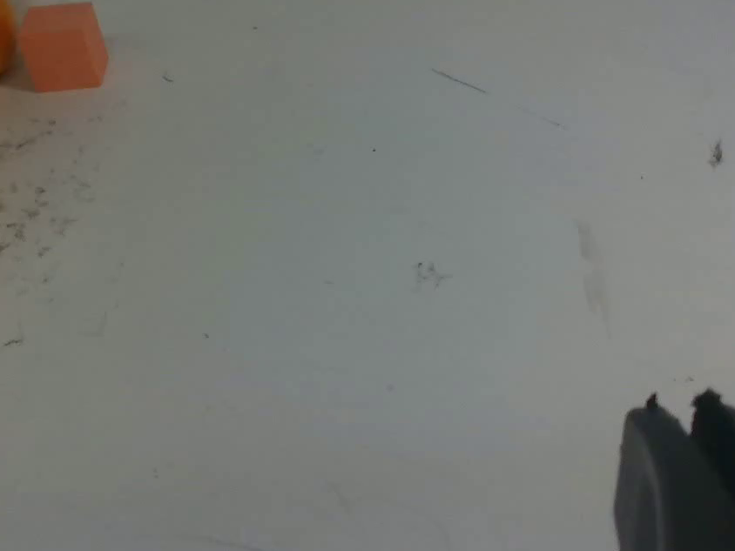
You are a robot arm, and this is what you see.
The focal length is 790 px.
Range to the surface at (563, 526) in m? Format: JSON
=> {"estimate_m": 0.235}
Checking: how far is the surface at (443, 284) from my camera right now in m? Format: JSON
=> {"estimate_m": 0.311}
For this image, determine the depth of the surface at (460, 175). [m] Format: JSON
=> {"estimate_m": 0.361}
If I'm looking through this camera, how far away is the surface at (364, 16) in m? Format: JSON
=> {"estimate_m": 0.482}
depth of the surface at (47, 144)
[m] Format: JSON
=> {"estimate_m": 0.399}
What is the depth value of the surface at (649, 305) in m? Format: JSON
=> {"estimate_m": 0.296}
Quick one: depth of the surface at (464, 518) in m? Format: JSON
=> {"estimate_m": 0.238}
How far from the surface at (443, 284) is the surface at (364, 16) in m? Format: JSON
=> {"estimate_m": 0.237}
